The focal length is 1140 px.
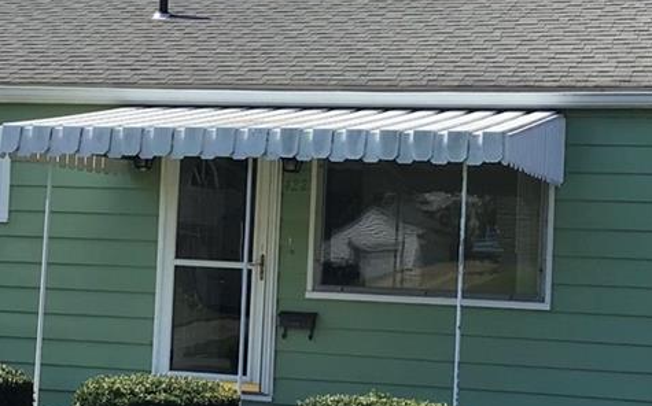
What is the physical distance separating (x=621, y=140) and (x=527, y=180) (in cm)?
76

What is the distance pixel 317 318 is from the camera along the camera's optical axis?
892 cm

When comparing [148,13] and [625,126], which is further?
[148,13]

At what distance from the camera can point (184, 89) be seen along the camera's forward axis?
30.1ft

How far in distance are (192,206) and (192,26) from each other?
2260mm

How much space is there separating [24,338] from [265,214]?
7.45 ft

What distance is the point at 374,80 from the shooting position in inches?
353

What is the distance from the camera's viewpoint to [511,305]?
8.65 m

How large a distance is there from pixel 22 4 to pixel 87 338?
4.22 m

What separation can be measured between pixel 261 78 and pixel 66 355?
278 cm

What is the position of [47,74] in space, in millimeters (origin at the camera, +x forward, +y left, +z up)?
(9445, 2344, 1083)

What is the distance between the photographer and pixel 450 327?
8.74 metres

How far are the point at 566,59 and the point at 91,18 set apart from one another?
4701 millimetres

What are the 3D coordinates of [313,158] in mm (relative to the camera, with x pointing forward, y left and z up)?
(7259, 82, 283)

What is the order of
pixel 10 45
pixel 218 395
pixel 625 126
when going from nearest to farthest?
pixel 218 395 < pixel 625 126 < pixel 10 45

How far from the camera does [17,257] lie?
30.5ft

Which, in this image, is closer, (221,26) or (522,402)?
(522,402)

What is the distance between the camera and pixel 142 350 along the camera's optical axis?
29.8 feet

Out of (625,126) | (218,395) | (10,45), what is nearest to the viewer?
(218,395)

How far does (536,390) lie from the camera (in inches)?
338

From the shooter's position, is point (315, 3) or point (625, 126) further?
point (315, 3)

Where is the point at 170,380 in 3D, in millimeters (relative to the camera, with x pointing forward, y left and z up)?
(6908, 950, -1090)

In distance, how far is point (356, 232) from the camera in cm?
905
